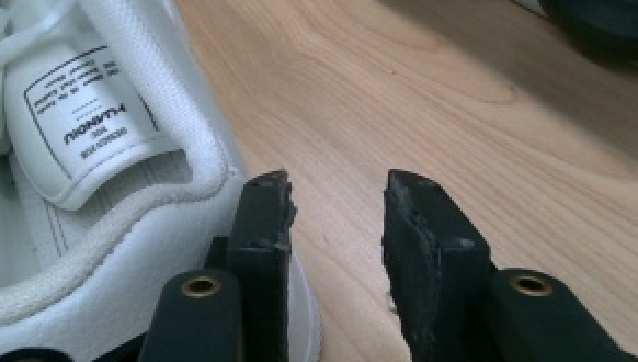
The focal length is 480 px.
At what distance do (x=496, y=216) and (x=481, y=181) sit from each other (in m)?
0.015

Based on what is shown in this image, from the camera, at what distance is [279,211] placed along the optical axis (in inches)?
3.43

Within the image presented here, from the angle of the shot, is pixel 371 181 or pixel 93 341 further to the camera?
pixel 371 181

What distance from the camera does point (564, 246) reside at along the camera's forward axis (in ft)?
0.523

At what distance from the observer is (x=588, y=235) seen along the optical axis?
0.160m

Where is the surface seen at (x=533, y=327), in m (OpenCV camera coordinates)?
(0.028, 0.019, 0.063)

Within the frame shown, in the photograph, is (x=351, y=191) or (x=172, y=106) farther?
(x=351, y=191)

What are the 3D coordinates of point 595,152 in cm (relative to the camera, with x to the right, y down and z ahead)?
(10.0, -1.0, 17.6)

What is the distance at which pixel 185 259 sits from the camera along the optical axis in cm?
8.9

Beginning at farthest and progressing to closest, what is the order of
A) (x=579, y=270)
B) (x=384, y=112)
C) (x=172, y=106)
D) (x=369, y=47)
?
(x=369, y=47) > (x=384, y=112) > (x=579, y=270) > (x=172, y=106)

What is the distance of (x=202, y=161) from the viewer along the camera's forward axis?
0.320ft

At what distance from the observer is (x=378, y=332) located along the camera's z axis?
6.09 inches

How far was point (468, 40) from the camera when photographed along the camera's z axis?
21.4 centimetres

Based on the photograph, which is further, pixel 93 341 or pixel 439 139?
pixel 439 139

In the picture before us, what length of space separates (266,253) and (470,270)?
0.032m

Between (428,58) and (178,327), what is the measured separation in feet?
0.590

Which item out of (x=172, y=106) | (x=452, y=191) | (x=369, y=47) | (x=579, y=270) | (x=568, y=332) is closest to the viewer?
(x=568, y=332)

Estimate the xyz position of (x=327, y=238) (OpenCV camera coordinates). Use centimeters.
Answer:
(0.3, 2.1, 17.5)

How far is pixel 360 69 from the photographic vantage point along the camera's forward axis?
0.707 feet

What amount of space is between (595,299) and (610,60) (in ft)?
0.334

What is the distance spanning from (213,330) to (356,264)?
0.110 meters

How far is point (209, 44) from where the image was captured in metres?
0.242

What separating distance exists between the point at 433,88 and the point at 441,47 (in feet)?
0.080
